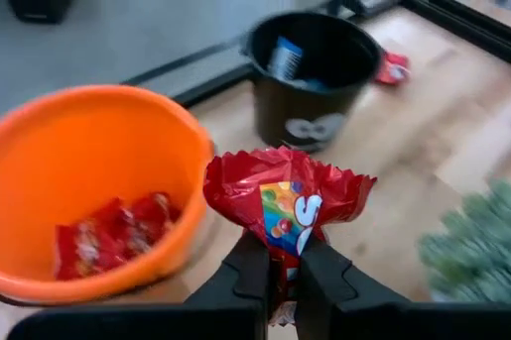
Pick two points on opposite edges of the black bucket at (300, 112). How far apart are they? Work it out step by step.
Physical span ≈ 13.2 cm
Edge pixels: (247, 41), (349, 110)
Span in the image = √((349 - 247)² + (110 - 41)²) = 123 px
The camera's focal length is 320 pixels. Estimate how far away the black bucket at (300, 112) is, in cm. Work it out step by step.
Distance from the camera = focal length · physical span / span in the image = 320 · 13.2 / 123 = 34.3 cm
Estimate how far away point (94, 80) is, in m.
1.666
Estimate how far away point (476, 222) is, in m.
0.247
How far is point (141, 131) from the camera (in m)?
0.276
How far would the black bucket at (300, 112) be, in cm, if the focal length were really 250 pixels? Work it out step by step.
Distance from the camera = focal length · physical span / span in the image = 250 · 13.2 / 123 = 26.8 cm
